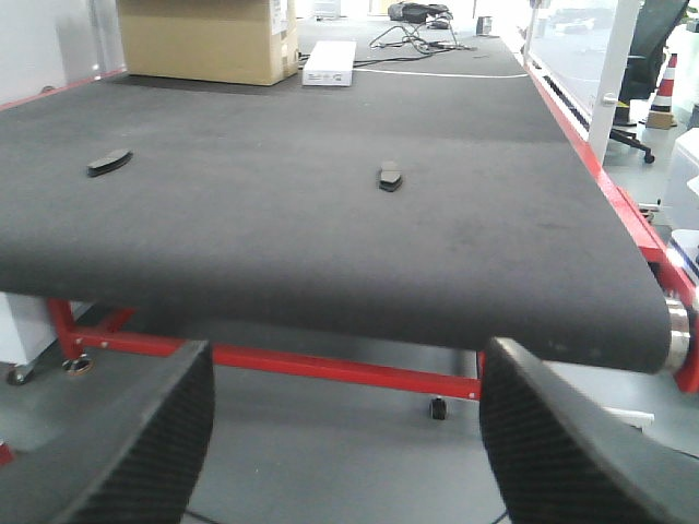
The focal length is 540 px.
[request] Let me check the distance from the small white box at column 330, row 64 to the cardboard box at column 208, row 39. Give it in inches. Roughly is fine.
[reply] The distance is about 14 inches.
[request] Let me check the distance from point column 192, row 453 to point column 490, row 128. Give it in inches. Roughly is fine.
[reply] The distance is about 47 inches.
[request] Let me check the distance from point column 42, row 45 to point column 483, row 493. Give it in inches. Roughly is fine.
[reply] The distance is about 64 inches.
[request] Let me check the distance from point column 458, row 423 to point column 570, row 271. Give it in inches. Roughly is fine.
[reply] The distance is about 39 inches.
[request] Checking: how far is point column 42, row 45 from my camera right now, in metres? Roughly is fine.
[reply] It's roughly 1.45 metres from the lens.
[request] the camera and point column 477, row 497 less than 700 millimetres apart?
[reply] no
